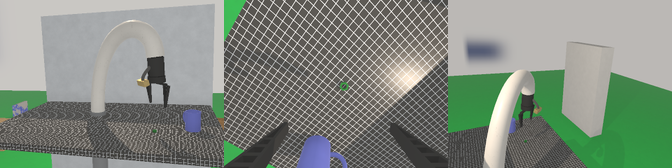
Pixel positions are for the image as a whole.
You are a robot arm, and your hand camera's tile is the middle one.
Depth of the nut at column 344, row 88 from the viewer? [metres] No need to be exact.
0.22 m
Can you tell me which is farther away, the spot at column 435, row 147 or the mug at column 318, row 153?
the spot at column 435, row 147
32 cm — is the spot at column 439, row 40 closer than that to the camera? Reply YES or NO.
YES
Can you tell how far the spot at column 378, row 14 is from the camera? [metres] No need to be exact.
0.19 m
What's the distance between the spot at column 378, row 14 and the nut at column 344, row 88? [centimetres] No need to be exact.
15 cm
